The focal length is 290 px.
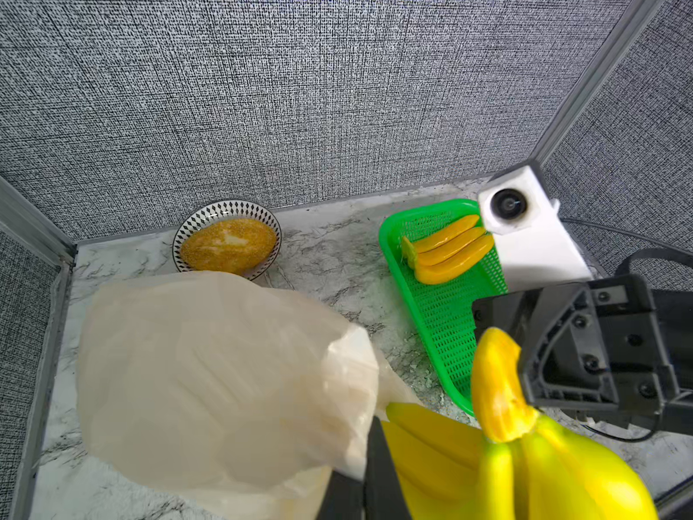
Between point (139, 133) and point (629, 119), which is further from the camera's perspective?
point (629, 119)

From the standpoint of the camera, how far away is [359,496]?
6.3cm

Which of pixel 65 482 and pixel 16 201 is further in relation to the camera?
pixel 16 201

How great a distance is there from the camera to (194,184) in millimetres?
611

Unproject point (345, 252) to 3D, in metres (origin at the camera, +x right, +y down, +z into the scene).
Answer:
(0.001, -0.015, 0.641)

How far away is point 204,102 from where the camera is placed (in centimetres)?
50.5

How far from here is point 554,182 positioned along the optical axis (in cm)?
81.8

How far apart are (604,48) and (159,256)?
1.039 meters

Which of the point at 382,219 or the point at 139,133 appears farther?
the point at 382,219

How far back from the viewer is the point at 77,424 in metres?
0.436

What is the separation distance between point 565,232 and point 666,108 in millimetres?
697

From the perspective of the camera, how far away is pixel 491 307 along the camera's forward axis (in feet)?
0.616

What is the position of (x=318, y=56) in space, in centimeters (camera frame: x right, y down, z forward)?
(-4.5, -32.1, 49.8)

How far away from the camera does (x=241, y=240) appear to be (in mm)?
558

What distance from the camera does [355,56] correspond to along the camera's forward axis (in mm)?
513

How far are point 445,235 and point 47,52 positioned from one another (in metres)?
0.674

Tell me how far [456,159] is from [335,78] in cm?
39.6
